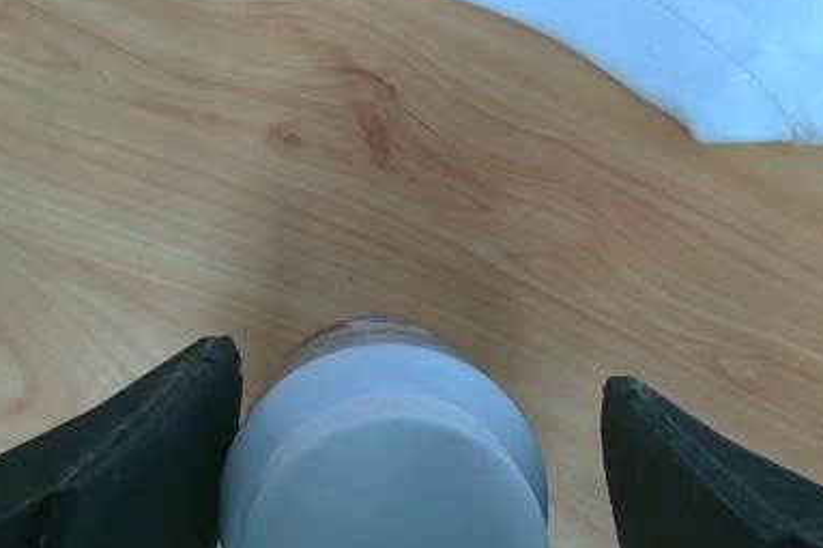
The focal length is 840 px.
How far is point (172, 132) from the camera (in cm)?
18.6
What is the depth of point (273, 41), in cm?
18.7
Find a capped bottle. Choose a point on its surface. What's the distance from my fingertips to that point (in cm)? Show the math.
Where the fingertips would meet: pixel (413, 389), depth ≈ 14.9 cm
Capped bottle: pixel (387, 546), depth ≈ 10.0 cm
Ahead = object depth − fingertip depth = 10.0 − 14.9 = -4.9 cm
Right of the fingertips ≈ -0.3 cm
Down from the fingertips ≈ 1.3 cm
Total distance = √(ahead² + right² + down²) = √((-4.9)² + (-0.3)² + 1.3²) = 5.1 cm
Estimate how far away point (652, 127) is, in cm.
19.4
